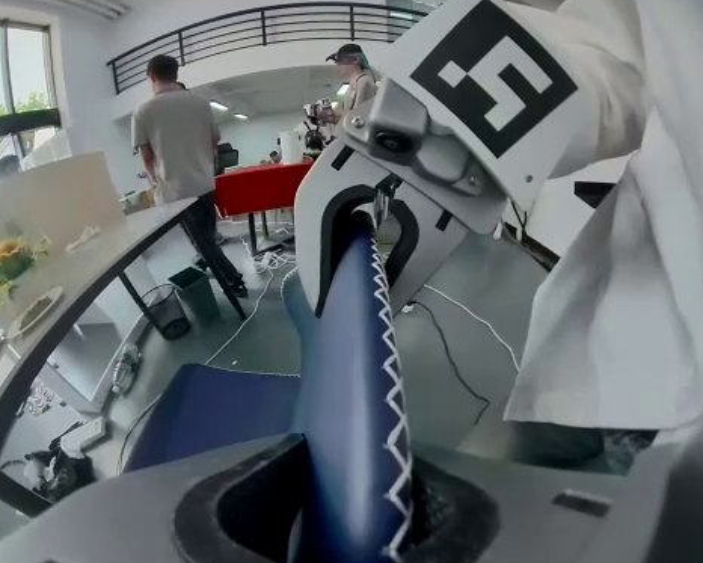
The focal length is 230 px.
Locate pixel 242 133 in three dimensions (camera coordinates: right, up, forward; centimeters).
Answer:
(-271.8, 395.3, 516.1)

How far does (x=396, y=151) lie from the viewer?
0.104 m

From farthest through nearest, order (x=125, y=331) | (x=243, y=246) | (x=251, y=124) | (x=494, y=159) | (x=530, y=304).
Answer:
1. (x=251, y=124)
2. (x=243, y=246)
3. (x=530, y=304)
4. (x=125, y=331)
5. (x=494, y=159)

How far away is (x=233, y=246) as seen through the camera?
2.227 m

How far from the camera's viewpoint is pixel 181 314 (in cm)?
120.1

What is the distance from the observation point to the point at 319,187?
13.0 centimetres

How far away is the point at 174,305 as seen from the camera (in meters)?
1.156

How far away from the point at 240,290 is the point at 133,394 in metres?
0.951

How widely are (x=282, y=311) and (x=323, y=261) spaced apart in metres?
1.281

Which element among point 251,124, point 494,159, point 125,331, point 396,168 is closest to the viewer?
point 494,159

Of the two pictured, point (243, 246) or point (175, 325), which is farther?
point (243, 246)

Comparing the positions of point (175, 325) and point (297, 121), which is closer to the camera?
point (175, 325)

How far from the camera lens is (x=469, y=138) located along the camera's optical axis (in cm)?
8.7

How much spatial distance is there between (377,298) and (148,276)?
6.292 feet

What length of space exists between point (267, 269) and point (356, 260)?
70.72 inches

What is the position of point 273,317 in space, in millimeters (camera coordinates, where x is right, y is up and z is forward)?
(-464, -210, 1297)

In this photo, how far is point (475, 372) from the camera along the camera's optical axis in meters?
0.996

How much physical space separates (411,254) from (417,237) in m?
0.010

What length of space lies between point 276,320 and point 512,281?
185.0 centimetres

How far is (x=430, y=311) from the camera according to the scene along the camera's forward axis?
1.377m

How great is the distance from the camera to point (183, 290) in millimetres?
1058

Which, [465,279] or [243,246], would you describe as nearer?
[465,279]

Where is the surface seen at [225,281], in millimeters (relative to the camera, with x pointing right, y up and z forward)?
(-658, 15, 1096)
